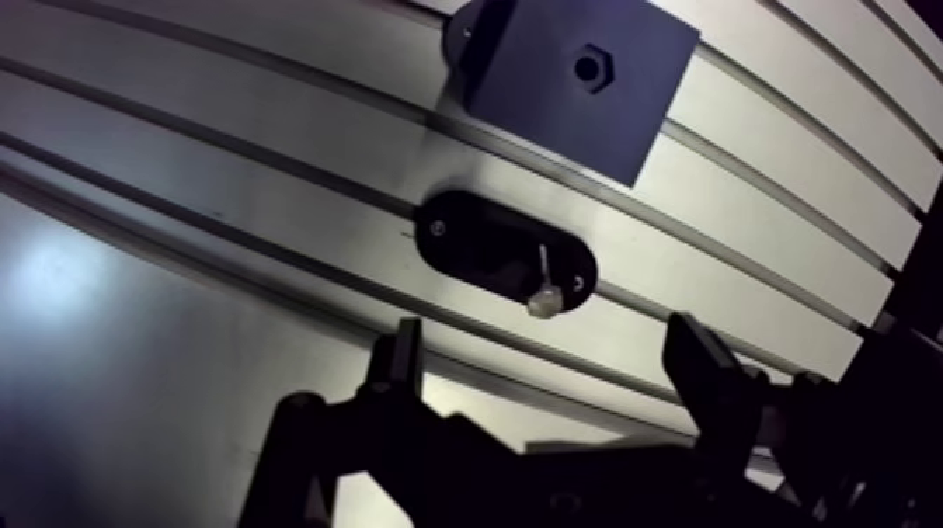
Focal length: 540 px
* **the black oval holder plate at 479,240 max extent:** 0.104 metres
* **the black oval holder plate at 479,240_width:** 0.044 metres
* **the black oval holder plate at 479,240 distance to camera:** 0.283 metres
